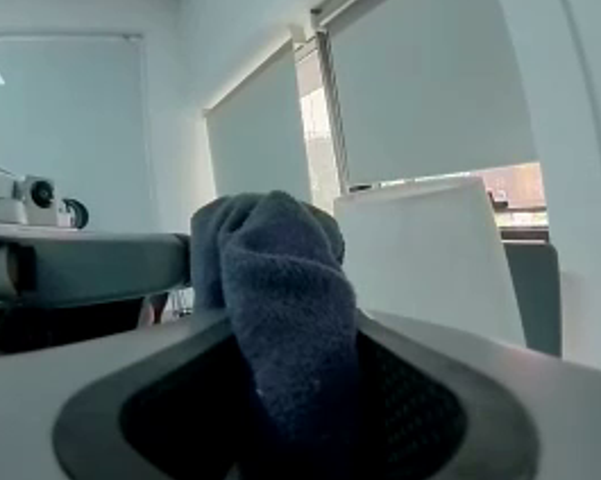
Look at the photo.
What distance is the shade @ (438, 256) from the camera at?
The depth is 0.203 metres.

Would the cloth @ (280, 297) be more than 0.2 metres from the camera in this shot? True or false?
false

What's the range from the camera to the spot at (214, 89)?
1.732 metres.

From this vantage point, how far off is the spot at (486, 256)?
I'd say 0.204 metres.

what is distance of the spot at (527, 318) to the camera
0.481 metres.

